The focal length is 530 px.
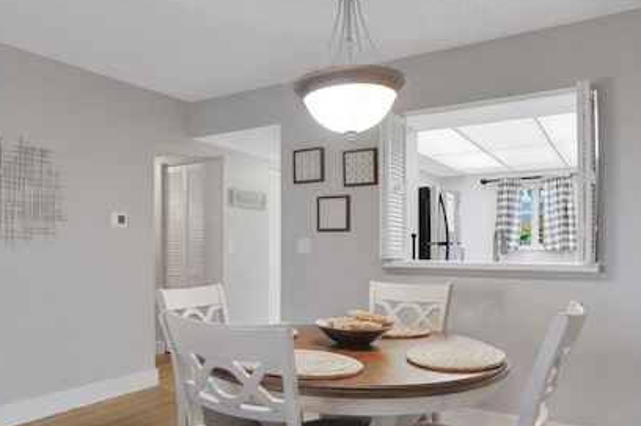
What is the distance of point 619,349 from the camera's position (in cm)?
297

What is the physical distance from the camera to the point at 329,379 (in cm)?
152

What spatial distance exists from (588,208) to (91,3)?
278 cm

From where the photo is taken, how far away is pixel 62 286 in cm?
344

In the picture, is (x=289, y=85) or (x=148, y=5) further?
(x=289, y=85)

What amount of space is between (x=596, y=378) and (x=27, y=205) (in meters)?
3.51

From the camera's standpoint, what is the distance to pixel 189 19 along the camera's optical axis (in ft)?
9.64

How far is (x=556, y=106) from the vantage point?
11.5ft

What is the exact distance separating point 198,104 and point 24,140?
165cm

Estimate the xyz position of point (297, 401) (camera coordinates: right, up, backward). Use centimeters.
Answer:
(-6, -48, -132)

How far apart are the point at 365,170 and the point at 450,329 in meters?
1.19

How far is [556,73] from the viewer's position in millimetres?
3230

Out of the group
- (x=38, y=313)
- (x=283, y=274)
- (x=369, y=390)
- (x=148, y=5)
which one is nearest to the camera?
(x=369, y=390)

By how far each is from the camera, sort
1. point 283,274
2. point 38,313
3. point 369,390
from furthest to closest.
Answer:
1. point 283,274
2. point 38,313
3. point 369,390

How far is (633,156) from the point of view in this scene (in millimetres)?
3022

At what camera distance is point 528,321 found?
3194mm

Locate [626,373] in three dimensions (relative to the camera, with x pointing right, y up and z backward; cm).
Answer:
(159, -85, -295)

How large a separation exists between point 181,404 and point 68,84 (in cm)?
257

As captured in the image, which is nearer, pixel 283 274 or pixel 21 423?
pixel 21 423

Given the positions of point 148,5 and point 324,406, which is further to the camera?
point 148,5

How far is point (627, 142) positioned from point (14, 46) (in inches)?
142

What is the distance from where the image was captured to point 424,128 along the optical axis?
13.4 ft

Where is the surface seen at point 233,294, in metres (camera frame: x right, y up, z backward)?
(-0.93, -0.86, -5.48)
